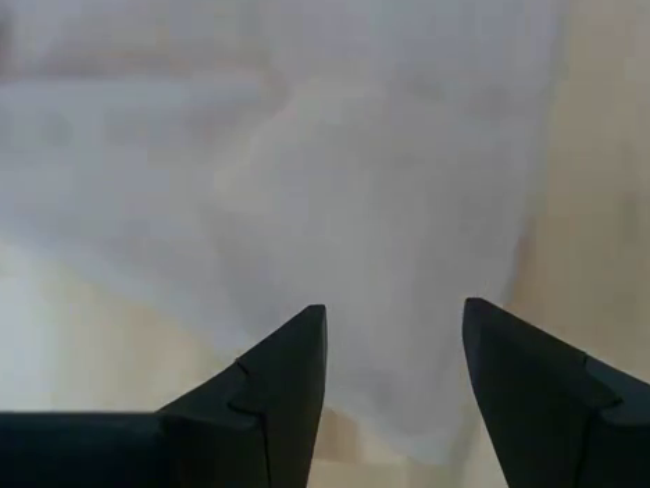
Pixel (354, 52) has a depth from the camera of 15cm.
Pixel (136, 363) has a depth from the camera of 20cm.
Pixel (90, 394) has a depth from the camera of 21cm.
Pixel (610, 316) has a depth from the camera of 12cm.
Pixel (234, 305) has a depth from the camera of 17cm.
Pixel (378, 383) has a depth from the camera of 15cm.
